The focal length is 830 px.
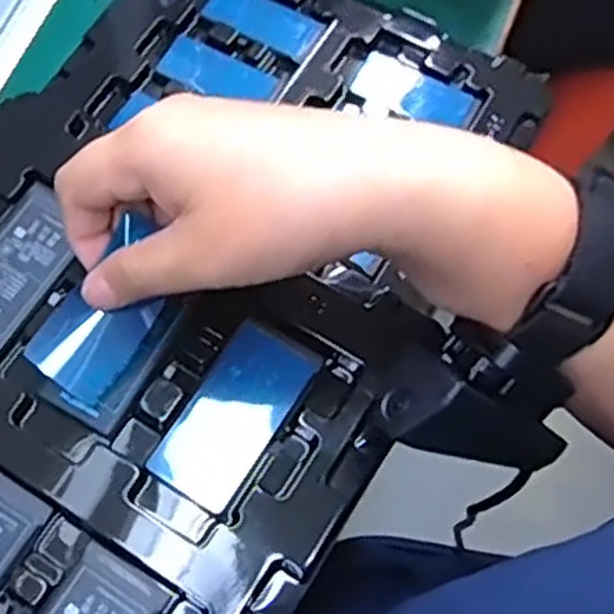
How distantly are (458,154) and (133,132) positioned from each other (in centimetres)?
10.3

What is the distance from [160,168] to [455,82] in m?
0.350

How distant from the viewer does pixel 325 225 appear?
0.264 meters

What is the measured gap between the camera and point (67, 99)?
20.44 inches

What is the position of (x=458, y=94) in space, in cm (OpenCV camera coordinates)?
(9.2, -13.3, 57.0)

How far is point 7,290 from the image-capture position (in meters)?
0.331

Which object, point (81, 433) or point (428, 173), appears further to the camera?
point (81, 433)

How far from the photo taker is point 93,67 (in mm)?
535

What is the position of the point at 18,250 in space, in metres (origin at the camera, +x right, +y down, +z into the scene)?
(-0.122, -0.024, 0.339)

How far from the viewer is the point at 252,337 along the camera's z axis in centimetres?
33.5

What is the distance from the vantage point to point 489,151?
281 millimetres

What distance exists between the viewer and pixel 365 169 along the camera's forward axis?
26.1 centimetres

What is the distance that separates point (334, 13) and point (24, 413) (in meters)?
0.378

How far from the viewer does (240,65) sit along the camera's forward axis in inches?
21.94

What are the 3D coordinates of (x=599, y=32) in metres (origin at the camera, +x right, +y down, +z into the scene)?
(0.336, -0.321, 1.097)

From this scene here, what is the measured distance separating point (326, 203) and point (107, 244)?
0.095m

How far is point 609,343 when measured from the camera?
295 millimetres

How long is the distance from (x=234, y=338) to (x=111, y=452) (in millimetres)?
67
